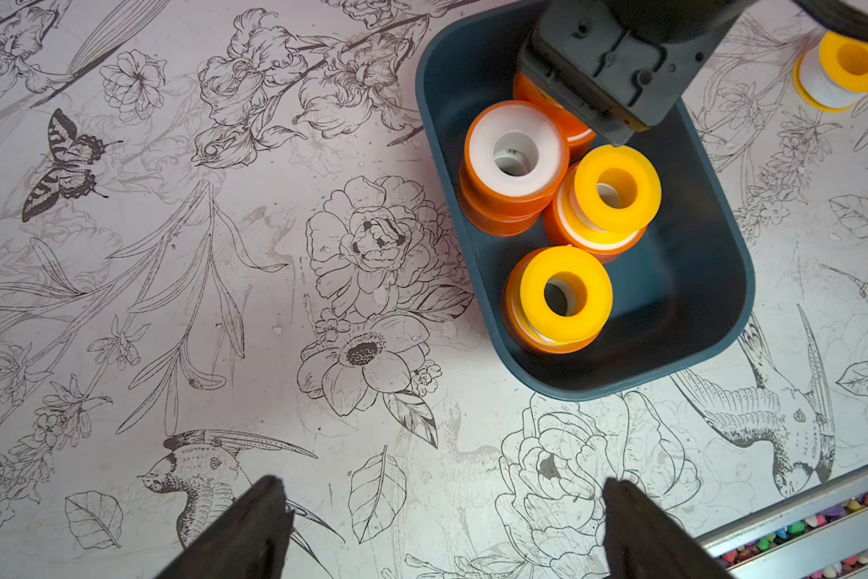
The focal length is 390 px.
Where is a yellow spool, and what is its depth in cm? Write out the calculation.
Pixel: (616, 182)
Endpoints: (573, 181), (660, 198)
Apparent size = √((660 - 573)² + (198 - 181)²) = 89 px
Physical size ≈ 5.9 cm
Distance from the camera = focal length × physical size / apparent size = 390 × 5.9 / 89 = 25.9 cm
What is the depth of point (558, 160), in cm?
26.0
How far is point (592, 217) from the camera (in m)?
0.253
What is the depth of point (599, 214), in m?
0.253
